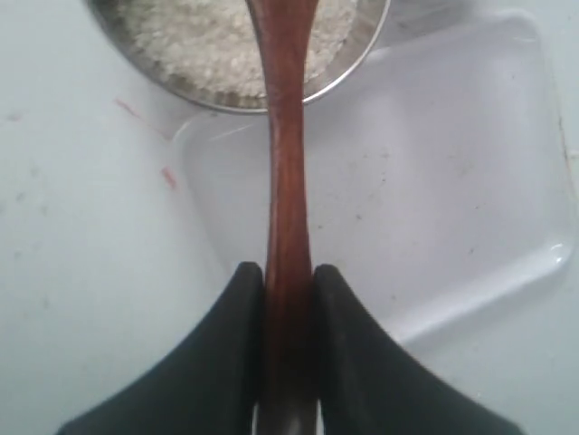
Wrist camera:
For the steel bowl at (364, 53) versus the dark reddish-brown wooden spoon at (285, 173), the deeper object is the steel bowl.
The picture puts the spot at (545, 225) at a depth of 34.8 centimetres.
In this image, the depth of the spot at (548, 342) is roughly 36.5 centimetres.
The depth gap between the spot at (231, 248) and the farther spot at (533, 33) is 4.4 centimetres.
